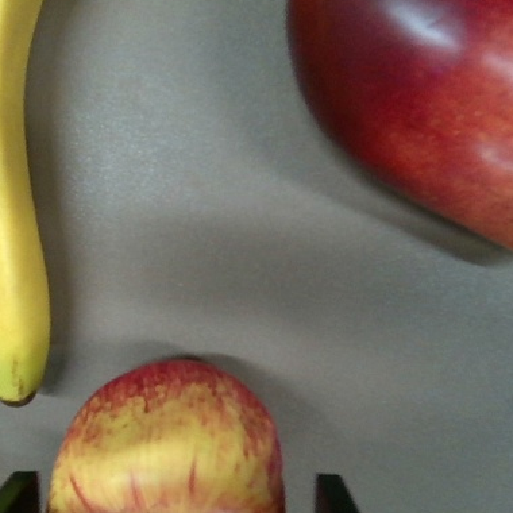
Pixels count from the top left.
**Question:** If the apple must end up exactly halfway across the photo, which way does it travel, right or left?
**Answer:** right

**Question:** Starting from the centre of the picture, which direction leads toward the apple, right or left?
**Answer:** left

